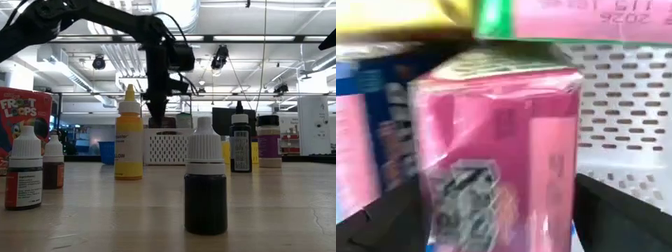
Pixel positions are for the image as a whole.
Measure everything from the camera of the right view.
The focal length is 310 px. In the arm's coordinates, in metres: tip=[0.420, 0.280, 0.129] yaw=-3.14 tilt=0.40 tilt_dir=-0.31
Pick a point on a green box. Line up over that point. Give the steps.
Green box: at (623, 0)
Going straight down, the gripper lands at: (502, 184)
Offset right in the picture ~ 0.032 m
Offset up in the picture ~ 0.055 m
Picture right, in the arm's axes = (cos(yaw), sin(yaw)) = (cos(-3.14), sin(-3.14)) = (-1.000, -0.002)
Picture up, in the arm's axes = (-sin(yaw), cos(yaw)) = (0.002, -1.000)
Move = offset right * picture right + offset up * picture up = 0.032 * (-1.000, -0.002) + 0.055 * (0.002, -1.000) = (-0.032, -0.055) m
New position = tip + move = (0.420, 0.280) + (-0.032, -0.055) = (0.388, 0.225) m
Length of the move = sqrt((-0.032)**2 + (-0.055)**2) = 0.064 m
Lined up to begin with (within 0.02 m)? 0.064 >= 0.02, so no
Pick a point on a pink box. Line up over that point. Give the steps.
Pink box: at (495, 175)
Going straight down, the gripper lands at: (502, 184)
Offset right in the picture ~ 0.006 m, after correcting for the viewing angle (in raw pixels, the point is left of the landing spot)
Offset up in the picture ~ 0.014 m
Picture right, in the arm's axes = (cos(yaw), sin(yaw)) = (cos(-3.14), sin(-3.14)) = (-1.000, -0.002)
Picture up, in the arm's axes = (-sin(yaw), cos(yaw)) = (0.002, -1.000)
Move = offset right * picture right + offset up * picture up = 0.006 * (-1.000, -0.002) + 0.014 * (0.002, -1.000) = (-0.006, -0.014) m
New position = tip + move = (0.420, 0.280) + (-0.006, -0.014) = (0.414, 0.266) m
Length of the move = sqrt((-0.006)**2 + (-0.014)**2) = 0.015 m
Lined up to begin with (within 0.02 m)? 0.015 < 0.02, so yes
